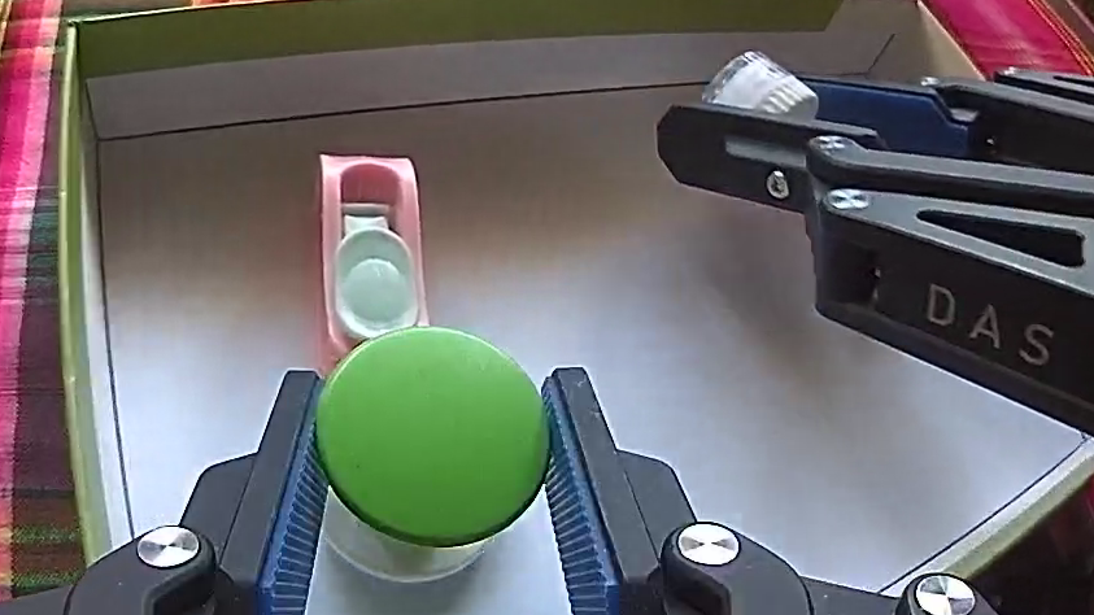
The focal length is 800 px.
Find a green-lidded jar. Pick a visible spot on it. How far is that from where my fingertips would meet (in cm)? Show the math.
Where the fingertips would meet: at (430, 399), depth ≈ 13.1 cm
Green-lidded jar: at (428, 422), depth ≈ 10.6 cm
Ahead = object depth − fingertip depth = 10.6 − 13.1 = -2.5 cm
Right of the fingertips ≈ 0.0 cm
Down from the fingertips ≈ -0.3 cm
Distance = √(ahead² + right² + down²) = √((-2.5)² + 0.0² + (-0.3)²) = 2.5 cm
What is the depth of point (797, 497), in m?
0.144
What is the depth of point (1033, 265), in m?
0.076
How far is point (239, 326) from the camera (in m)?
0.147
